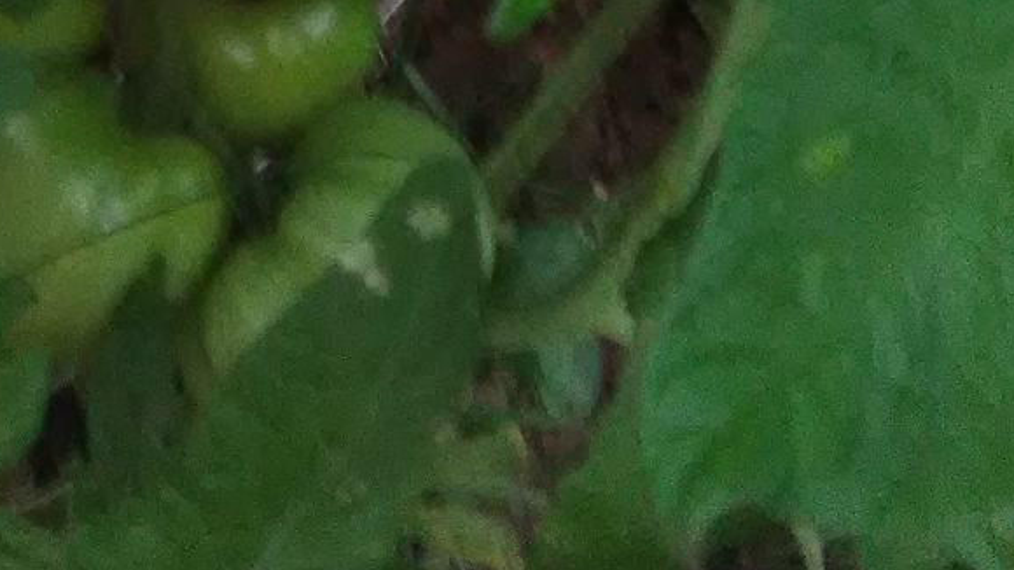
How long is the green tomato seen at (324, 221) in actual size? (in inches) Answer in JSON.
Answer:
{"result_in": 2.7}
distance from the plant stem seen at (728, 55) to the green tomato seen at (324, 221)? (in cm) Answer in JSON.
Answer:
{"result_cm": 9.2}
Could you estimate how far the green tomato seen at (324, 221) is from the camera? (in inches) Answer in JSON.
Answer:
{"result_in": 25.1}
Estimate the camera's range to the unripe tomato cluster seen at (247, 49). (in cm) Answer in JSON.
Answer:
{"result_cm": 67.1}
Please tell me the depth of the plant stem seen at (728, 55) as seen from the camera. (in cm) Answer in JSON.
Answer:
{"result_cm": 60.0}
